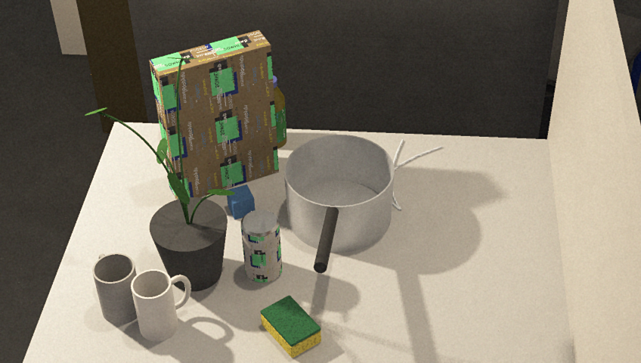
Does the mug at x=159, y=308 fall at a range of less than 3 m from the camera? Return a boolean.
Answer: True
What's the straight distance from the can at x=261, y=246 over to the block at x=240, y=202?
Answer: Approximately 0.19 m.
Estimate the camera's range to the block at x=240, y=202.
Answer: Approximately 1.93 m.
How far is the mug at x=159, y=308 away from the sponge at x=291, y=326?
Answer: Approximately 0.22 m.
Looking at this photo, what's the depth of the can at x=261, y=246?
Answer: Approximately 1.76 m.
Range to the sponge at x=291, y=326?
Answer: Approximately 1.71 m.
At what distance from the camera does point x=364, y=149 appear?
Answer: Approximately 1.95 m.
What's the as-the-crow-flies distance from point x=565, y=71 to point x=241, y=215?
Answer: Approximately 0.66 m.
